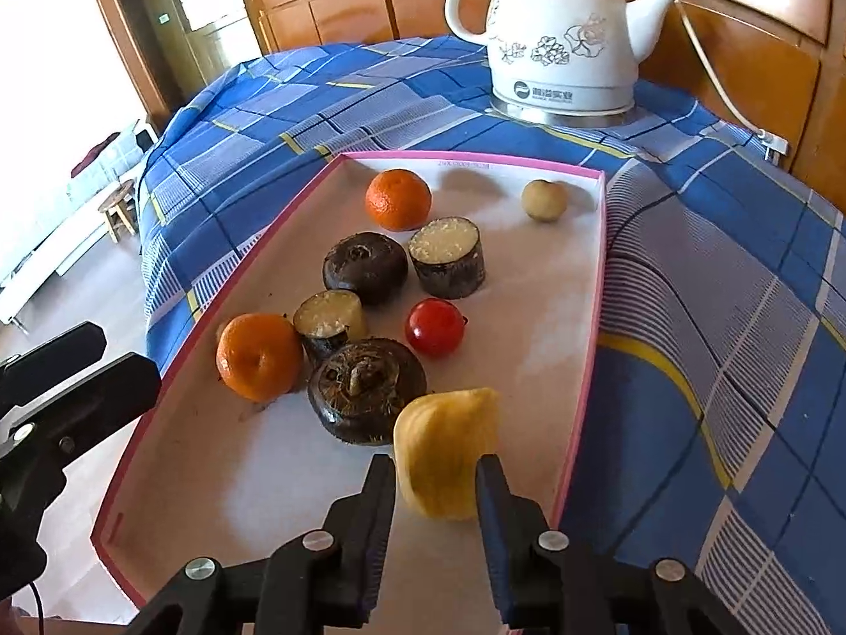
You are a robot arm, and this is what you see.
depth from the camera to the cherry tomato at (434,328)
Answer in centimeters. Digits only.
16.6
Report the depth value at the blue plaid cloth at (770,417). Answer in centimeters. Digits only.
14.3
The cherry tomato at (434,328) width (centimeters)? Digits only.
2.5
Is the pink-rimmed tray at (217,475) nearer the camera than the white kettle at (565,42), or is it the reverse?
pink-rimmed tray
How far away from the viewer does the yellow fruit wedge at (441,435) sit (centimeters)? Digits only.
12.3
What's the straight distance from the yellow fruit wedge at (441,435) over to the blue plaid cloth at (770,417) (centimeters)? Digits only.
17.0
